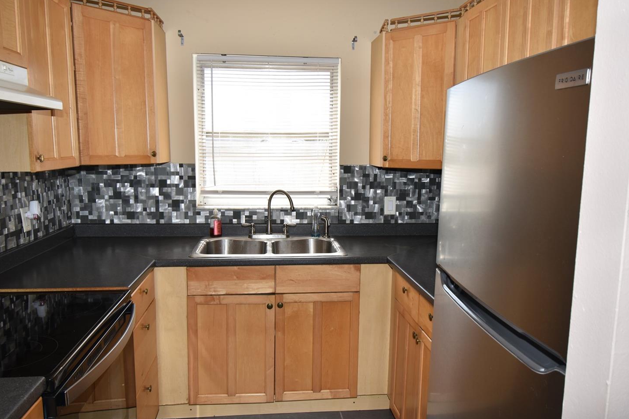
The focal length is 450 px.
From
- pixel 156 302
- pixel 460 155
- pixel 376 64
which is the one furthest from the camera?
pixel 376 64

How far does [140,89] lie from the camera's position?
8.14 ft

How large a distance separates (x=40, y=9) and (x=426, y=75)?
1.86m

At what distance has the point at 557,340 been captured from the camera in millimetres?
903

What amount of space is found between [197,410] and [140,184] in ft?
4.52

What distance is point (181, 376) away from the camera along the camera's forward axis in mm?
2392

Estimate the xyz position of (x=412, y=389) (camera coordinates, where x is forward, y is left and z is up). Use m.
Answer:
(2.03, -0.44, -0.81)

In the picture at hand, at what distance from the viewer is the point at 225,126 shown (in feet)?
9.35

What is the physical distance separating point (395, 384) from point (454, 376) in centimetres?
98

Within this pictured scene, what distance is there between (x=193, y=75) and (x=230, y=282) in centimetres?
131

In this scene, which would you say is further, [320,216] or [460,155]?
[320,216]

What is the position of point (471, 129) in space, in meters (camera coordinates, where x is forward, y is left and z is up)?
(1.28, -0.44, 0.23)

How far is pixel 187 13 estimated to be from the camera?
108 inches

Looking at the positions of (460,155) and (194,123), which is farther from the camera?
(194,123)

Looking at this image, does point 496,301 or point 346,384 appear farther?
point 346,384

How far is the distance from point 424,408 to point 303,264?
89 cm

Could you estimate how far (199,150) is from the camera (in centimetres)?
285

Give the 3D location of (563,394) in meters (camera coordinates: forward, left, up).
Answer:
(0.90, -0.50, -0.37)

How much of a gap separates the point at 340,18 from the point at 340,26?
5cm

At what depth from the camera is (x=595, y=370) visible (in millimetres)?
770

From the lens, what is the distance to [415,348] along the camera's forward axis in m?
2.00

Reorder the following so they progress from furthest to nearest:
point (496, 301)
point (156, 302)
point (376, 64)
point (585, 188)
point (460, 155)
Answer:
1. point (376, 64)
2. point (156, 302)
3. point (460, 155)
4. point (496, 301)
5. point (585, 188)

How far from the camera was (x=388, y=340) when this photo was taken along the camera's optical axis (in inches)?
97.0
